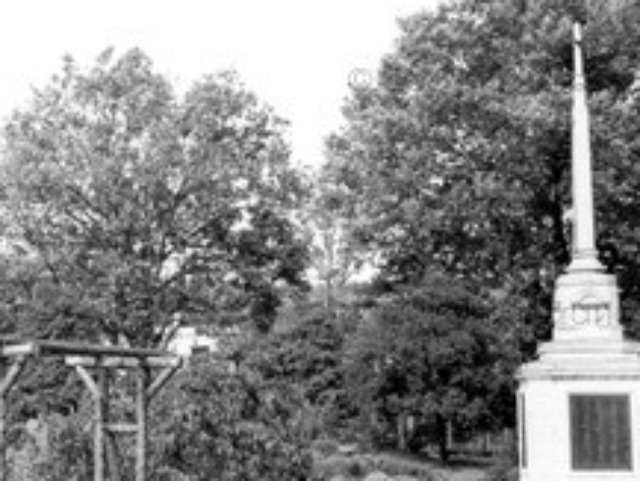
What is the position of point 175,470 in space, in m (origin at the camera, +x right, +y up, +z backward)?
(-1.70, -2.73, -13.57)

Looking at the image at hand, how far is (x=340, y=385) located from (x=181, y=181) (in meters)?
10.0

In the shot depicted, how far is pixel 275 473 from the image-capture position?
14.8 meters

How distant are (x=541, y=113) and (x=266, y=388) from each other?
21.6m

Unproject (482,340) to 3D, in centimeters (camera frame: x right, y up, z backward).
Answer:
(483, -308, -3629)

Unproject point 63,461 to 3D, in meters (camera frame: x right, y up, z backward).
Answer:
(-3.41, -2.95, -15.09)

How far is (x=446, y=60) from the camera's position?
129 ft

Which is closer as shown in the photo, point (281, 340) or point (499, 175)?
point (499, 175)

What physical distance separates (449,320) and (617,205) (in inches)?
239

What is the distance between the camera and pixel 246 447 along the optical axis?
1447 cm

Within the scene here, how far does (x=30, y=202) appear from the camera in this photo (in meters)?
38.5

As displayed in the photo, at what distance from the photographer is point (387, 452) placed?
46004mm

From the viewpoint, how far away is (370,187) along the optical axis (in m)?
38.8

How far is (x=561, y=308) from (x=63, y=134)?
21.5 metres

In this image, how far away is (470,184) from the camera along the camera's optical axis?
1482 inches

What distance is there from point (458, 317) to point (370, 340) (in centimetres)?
277

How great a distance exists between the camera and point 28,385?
25669 millimetres

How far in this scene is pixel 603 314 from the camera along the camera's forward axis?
22.7 metres

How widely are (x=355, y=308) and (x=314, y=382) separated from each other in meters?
3.12
